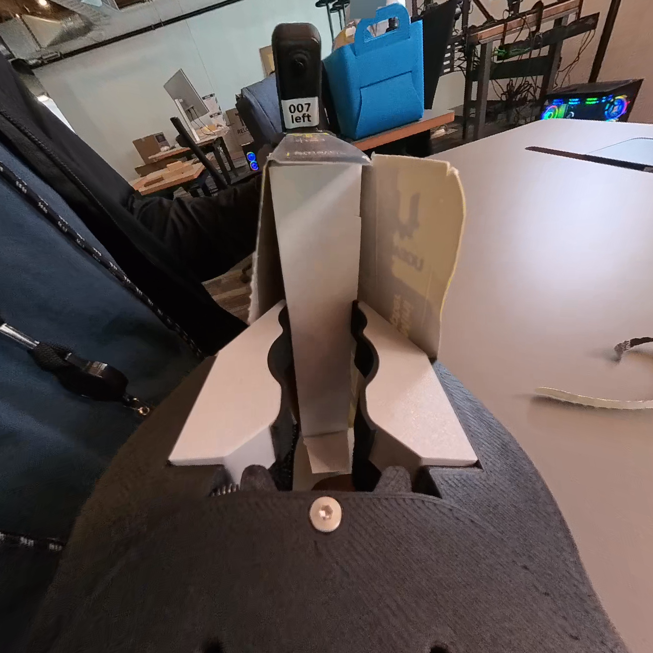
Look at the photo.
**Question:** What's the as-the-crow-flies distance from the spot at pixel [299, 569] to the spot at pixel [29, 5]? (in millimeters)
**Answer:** 7425 millimeters.

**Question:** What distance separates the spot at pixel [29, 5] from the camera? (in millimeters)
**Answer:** 3941 millimeters.

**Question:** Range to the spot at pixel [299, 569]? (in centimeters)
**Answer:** 4.4 centimeters.

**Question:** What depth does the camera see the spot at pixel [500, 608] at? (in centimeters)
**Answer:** 4.1 centimeters.

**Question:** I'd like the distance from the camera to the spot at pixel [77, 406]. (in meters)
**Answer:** 0.161 meters.

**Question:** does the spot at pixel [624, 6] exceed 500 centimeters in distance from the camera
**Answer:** No.

